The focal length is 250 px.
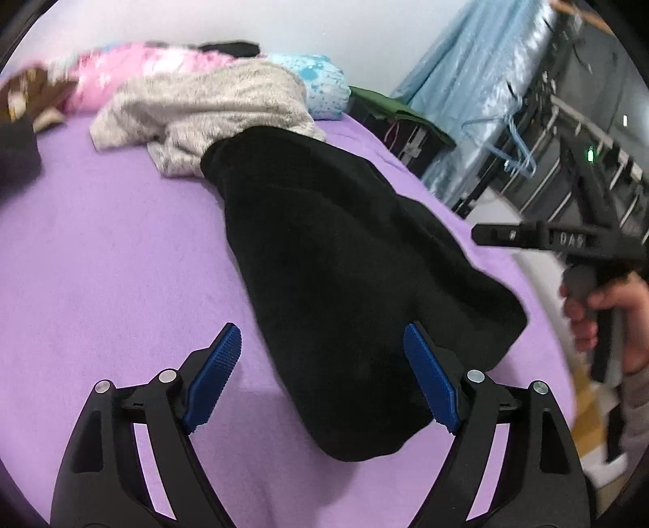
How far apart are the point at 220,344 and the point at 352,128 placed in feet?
2.49

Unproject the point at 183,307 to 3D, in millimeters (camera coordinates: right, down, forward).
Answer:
(-123, 38, 199)

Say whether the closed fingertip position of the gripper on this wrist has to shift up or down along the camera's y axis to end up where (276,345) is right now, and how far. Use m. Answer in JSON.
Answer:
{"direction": "down", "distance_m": 0.028}

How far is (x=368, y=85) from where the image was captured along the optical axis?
99.8cm

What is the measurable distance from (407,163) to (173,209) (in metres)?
0.87

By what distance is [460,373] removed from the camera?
7.3cm

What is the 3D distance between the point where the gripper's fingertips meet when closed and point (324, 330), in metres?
0.04

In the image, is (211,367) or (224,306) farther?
(224,306)

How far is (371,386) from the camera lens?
137 mm

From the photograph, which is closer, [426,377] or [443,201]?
[426,377]

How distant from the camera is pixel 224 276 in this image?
0.24 meters

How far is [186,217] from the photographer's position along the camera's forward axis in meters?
0.27

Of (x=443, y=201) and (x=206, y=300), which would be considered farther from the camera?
(x=443, y=201)

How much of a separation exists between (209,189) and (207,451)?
1.030 ft

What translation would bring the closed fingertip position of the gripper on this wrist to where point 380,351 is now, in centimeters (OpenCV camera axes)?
(3.7, 1.8, 1.3)

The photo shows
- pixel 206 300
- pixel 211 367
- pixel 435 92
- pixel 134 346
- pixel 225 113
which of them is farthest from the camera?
pixel 435 92

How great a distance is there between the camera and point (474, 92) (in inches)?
29.49

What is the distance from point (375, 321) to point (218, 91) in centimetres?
40.9

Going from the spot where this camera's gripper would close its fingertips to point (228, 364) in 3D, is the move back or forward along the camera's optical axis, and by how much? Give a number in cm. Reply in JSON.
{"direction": "back", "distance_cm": 3.7}

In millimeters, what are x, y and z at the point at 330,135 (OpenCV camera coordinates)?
(25, -333, 587)

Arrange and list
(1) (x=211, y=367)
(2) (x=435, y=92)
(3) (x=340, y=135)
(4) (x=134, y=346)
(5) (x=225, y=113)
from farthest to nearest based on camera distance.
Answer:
(2) (x=435, y=92) → (3) (x=340, y=135) → (5) (x=225, y=113) → (4) (x=134, y=346) → (1) (x=211, y=367)

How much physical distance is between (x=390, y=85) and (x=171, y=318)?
4.484 feet

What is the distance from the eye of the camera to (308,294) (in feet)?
0.60

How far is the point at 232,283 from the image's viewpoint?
23.9cm

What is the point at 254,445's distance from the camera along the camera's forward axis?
5.70 inches

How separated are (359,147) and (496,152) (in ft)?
2.22

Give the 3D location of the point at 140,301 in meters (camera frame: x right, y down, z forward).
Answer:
(-0.162, 0.033, 0.181)
